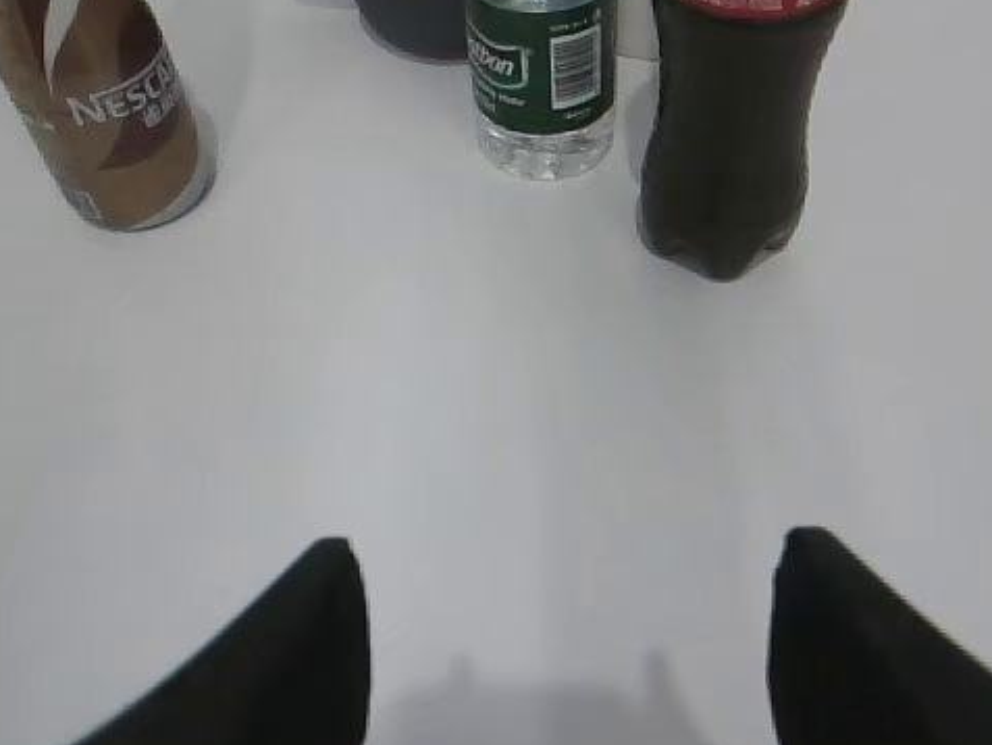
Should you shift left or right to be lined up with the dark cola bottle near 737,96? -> right
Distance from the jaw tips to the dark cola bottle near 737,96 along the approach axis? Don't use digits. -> twenty-two centimetres
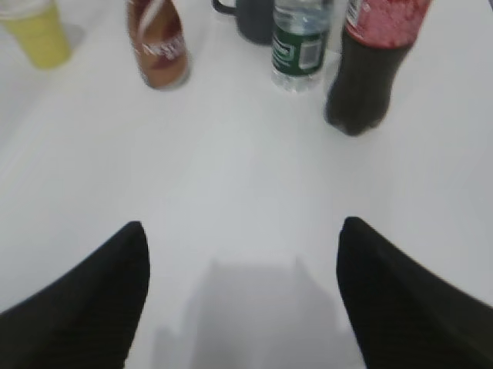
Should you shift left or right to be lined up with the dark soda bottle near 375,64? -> right
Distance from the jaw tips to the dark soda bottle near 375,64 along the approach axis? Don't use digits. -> twenty centimetres
